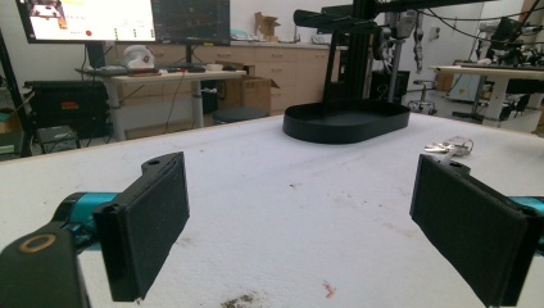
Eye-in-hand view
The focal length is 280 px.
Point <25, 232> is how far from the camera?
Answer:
Around 21.1 cm.
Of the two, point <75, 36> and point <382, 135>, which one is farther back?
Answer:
Point <75, 36>.
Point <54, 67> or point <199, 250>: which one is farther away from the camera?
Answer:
Point <54, 67>.
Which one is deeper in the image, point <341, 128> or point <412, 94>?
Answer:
Point <412, 94>.
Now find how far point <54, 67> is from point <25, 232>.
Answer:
Around 219.2 cm.
